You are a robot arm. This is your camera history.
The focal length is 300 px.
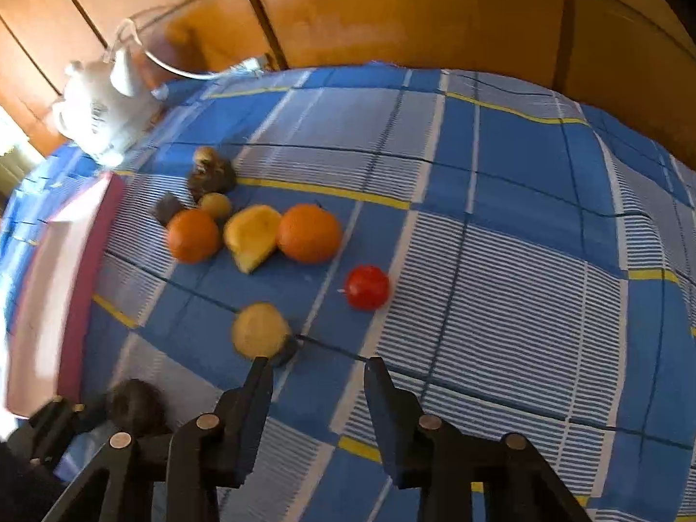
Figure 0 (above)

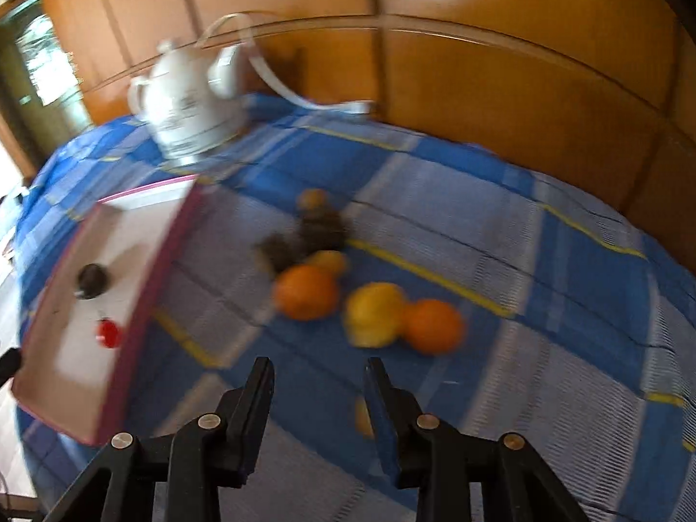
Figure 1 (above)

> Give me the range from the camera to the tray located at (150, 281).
23 cm
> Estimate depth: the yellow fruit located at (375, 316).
19 cm
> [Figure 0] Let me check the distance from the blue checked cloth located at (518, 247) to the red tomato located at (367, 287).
11 cm
